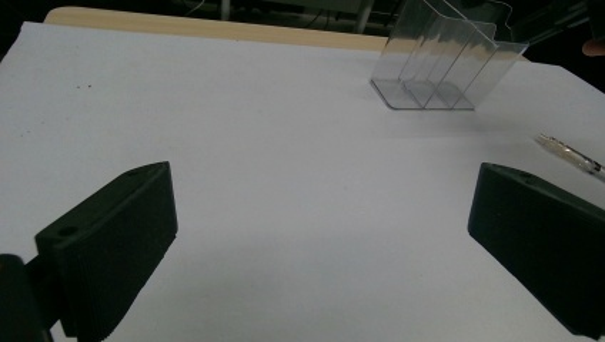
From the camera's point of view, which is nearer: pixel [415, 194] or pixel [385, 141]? Pixel [415, 194]
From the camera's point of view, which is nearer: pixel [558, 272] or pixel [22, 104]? Pixel [558, 272]
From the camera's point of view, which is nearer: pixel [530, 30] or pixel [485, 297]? Pixel [485, 297]
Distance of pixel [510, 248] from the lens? 83 mm
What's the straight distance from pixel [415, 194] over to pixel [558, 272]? 187 mm
